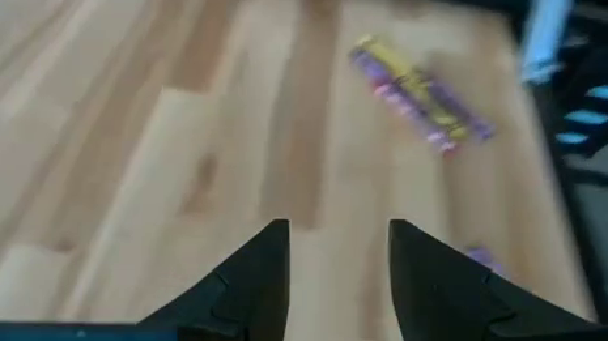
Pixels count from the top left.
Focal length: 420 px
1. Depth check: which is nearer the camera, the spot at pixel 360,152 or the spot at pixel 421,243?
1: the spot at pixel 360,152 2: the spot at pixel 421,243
2: the spot at pixel 421,243
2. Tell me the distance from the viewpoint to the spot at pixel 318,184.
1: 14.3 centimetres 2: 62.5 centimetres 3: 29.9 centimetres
3: 29.9 centimetres
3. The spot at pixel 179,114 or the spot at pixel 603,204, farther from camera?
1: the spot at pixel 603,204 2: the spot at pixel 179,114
1: the spot at pixel 603,204
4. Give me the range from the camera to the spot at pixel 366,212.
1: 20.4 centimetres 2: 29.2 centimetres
2: 29.2 centimetres
